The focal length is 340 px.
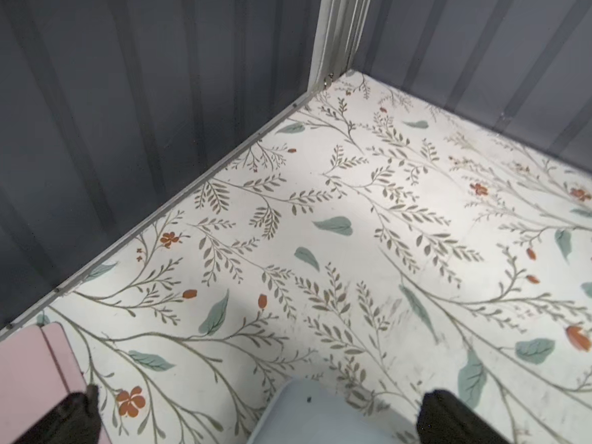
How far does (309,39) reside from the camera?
16.37 inches

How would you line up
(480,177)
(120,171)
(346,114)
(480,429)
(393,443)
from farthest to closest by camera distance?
1. (346,114)
2. (480,177)
3. (120,171)
4. (393,443)
5. (480,429)

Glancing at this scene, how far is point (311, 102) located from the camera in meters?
0.38

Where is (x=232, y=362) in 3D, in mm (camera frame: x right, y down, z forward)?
(-40, 81, 209)

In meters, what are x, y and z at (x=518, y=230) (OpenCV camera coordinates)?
(0.181, 0.006, 0.308)

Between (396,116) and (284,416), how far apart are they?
31.3 cm

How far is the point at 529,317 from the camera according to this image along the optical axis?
10.26 inches

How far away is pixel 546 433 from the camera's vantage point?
8.52 inches

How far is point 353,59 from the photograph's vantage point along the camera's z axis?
46.3 cm

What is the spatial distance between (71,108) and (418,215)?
27.3cm

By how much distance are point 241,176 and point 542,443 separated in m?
0.26

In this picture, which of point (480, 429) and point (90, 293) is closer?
point (480, 429)

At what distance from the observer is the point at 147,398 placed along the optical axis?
0.623 ft

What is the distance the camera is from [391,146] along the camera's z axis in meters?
0.35

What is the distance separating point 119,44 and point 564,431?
34.8 cm

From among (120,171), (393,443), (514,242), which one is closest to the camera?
(393,443)

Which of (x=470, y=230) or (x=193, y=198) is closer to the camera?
(x=193, y=198)

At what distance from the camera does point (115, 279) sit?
22.9 cm

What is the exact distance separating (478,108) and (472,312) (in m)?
0.26

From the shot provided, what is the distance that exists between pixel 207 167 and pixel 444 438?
1.045 ft

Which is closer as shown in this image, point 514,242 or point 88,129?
point 88,129

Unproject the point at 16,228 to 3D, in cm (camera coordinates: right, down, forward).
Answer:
(-18.9, 0.4, 20.9)

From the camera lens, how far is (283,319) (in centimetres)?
23.1
